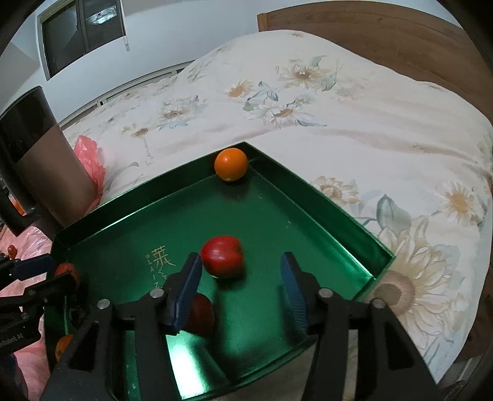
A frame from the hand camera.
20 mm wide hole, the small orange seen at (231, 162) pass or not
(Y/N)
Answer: N
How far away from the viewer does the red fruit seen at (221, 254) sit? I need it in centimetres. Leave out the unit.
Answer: 12.5
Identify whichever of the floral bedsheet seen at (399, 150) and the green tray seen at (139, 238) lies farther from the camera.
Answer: floral bedsheet
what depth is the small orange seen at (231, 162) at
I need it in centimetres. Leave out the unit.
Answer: 21.0
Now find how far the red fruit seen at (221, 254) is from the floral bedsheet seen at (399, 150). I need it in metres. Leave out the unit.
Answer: 0.299
